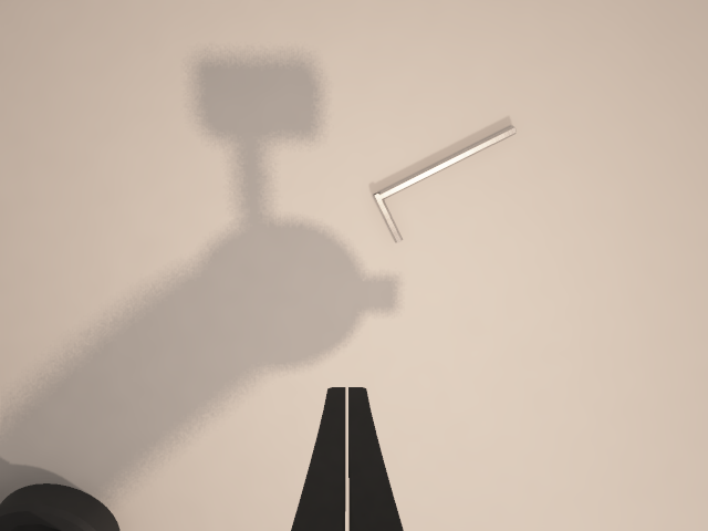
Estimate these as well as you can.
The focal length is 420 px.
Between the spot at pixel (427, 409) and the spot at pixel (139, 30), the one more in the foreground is the spot at pixel (139, 30).
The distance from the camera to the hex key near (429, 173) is 0.230 m.
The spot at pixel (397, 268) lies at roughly 0.253 m from the camera.
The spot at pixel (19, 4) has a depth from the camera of 0.205 m.
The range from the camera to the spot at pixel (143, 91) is 0.219 m.
